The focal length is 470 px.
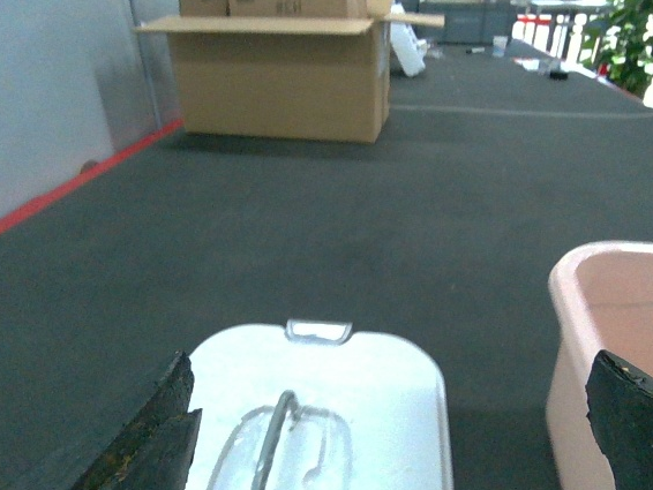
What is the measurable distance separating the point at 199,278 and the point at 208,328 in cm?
10.3

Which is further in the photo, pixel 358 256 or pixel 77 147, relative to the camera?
pixel 77 147

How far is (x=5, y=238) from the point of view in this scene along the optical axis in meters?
0.698

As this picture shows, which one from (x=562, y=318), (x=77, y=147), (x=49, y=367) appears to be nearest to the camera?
(x=562, y=318)

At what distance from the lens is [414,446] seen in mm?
345

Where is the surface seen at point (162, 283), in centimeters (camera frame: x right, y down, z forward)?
(-20.4, 4.7, 58.3)

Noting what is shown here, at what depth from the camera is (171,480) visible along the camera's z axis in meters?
0.086

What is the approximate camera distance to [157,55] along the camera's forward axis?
115.7 cm

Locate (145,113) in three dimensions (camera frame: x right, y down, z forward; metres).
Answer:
(-0.425, -0.310, 1.127)

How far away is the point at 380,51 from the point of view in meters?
0.992

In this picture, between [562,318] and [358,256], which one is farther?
[358,256]

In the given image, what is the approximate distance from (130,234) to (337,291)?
341mm

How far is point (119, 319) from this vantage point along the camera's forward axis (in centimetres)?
52.0

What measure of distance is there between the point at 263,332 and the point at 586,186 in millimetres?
663

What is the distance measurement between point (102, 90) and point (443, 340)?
34.64 inches

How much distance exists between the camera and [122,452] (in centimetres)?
7.3

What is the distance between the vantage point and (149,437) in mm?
80

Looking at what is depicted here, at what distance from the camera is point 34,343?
0.492 meters

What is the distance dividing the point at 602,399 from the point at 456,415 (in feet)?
1.035

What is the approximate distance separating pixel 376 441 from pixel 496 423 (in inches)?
4.15

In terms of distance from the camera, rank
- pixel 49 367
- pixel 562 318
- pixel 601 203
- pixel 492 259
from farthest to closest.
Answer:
1. pixel 601 203
2. pixel 492 259
3. pixel 49 367
4. pixel 562 318

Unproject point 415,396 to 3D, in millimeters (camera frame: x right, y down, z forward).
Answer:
(76, 129, 387)

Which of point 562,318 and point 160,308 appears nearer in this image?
point 562,318
